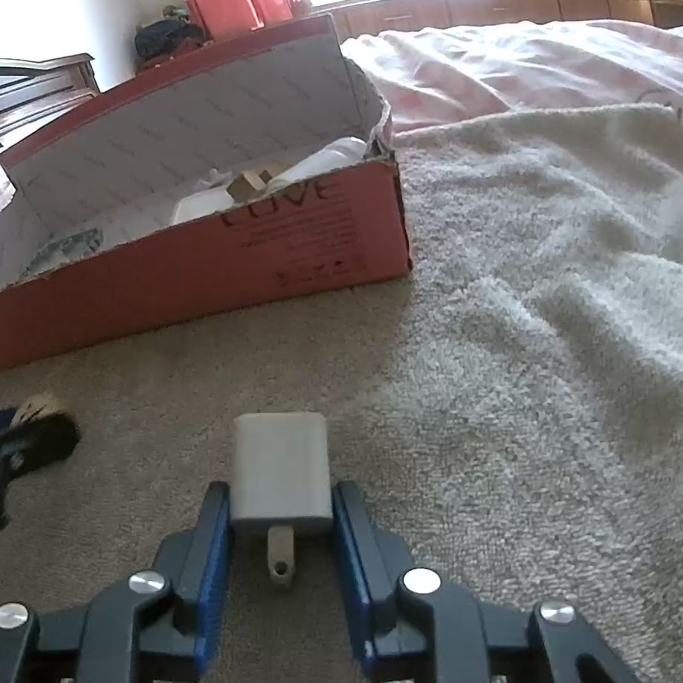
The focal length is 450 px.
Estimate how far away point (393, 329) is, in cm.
15.8
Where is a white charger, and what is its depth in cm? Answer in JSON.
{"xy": [282, 450], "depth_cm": 11.5}
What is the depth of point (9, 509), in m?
0.164
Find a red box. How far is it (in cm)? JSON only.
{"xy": [110, 170], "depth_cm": 30.1}
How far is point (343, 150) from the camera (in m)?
0.171
